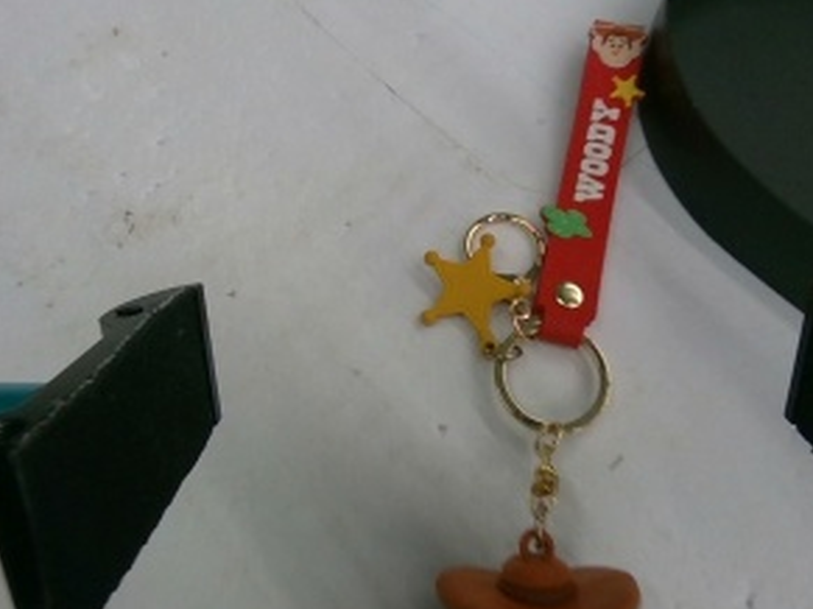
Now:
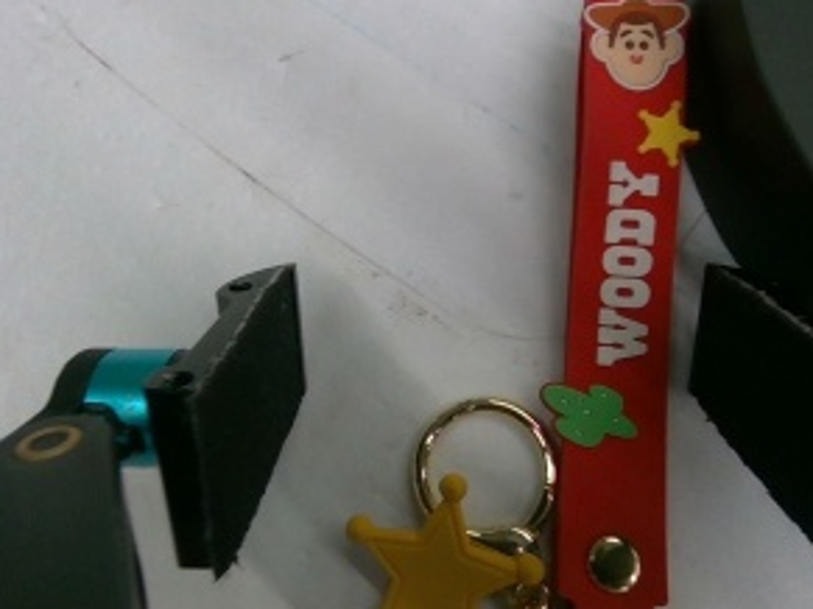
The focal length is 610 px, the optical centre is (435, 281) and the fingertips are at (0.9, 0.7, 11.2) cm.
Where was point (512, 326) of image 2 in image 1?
[529, 183]
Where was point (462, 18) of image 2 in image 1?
[522, 29]
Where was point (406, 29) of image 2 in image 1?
[490, 30]
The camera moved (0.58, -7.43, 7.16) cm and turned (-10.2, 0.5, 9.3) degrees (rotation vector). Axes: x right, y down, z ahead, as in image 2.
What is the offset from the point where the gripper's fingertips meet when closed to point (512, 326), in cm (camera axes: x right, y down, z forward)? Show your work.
In image 1: (529, 183)
Lens distortion: small
Without the rotation = (529, 183) rotated by (10.2, -0.5, -9.3) degrees = (501, 53)
Shift in y = 53 − 326 = -273 px
Pixels from centre = 53 − 281 = -228 px
Depth = (focal length × move down − pixels from centre × move ahead) ÷ shift = (610 × (-7.43) − (-228) × 7.16) ÷ (-273) = (-4532.3 − (-1632.48)) ÷ (-273) = -2899.82 ÷ (-273) = 10.6 cm
Right of the camera = (x − centre x) × depth ÷ focal length = (512 − 435) × 10.6 ÷ 610 = 1.3 cm
Down from the camera = (y − centre y) × depth ÷ focal length = (326 − 281) × 10.6 ÷ 610 = 0.8 cm
Offset = (right, down, depth) − fingertips = (1.3, 0.8, 10.6) − (0.9, 0.7, 11.2) = (0.4, 0.1, -0.6) cm
Between the fingers? yes
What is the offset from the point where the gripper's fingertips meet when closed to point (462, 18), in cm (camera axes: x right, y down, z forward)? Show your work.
In image 1: (522, 29)
Lens distortion: small
Without the rotation = (522, 29) rotated by (10.2, -0.5, -9.3) degrees = (470, -121)
Shift in y = -121 − 18 = -139 px
Pixels from centre = -121 − 281 = -402 px
Depth = (focal length × move down − pixels from centre × move ahead) ÷ shift = (610 × (-7.43) − (-402) × 7.16) ÷ (-139) = (-4532.3 − (-2878.32)) ÷ (-139) = -1653.98 ÷ (-139) = 11.9 cm
Right of the camera = (x − centre x) × depth ÷ focal length = (462 − 435) × 11.9 ÷ 610 = 0.5 cm
Down from the camera = (y − centre y) × depth ÷ focal length = (18 − 281) × 11.9 ÷ 610 = -5.1 cm
Offset = (right, down, depth) − fingertips = (0.5, -5.1, 11.9) − (0.9, 0.7, 11.2) = (-0.4, -5.8, 0.7) cm
Between the fingers? no
